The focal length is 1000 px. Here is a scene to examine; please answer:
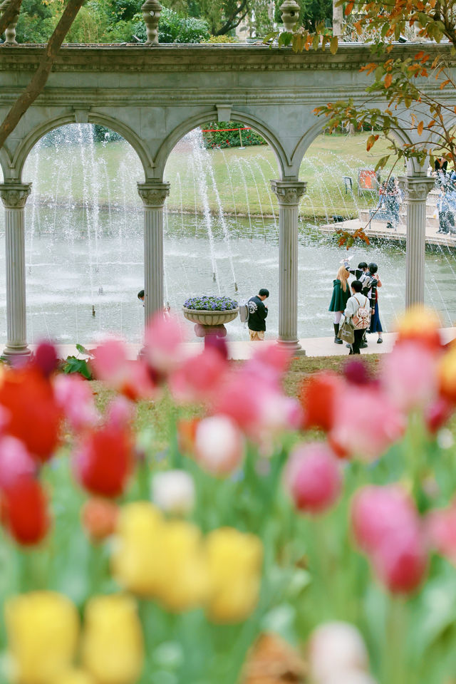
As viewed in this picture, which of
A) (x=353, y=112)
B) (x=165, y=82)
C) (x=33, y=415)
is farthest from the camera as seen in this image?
(x=165, y=82)

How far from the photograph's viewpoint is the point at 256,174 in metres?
43.6

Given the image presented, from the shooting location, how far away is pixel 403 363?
210 centimetres

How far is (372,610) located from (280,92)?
44.7 feet

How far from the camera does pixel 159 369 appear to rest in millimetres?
2660

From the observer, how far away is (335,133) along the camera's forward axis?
4462 cm

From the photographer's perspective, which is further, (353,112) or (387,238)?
(387,238)

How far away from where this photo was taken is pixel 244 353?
48.1ft

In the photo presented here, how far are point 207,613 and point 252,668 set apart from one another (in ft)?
1.50

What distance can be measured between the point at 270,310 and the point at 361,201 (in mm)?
18279

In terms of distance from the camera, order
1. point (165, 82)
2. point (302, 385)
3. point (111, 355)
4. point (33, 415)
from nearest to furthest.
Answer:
point (33, 415) < point (111, 355) < point (302, 385) < point (165, 82)

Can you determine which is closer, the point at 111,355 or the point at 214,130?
the point at 111,355

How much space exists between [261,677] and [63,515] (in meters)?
0.67

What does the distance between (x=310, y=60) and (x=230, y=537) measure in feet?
45.6

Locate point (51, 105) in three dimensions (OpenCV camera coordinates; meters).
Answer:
(-2.57, -3.44, 14.55)

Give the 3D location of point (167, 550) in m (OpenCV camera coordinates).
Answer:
(-0.10, 0.33, 1.57)

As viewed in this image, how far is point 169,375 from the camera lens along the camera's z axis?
266 cm

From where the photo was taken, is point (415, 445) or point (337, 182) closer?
point (415, 445)

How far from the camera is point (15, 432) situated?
2.19 meters

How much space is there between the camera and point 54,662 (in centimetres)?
140

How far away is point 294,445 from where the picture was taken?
3242 millimetres

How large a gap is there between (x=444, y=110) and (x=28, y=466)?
1400cm

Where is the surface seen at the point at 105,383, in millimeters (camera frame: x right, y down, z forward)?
(-976, 331, 7918)
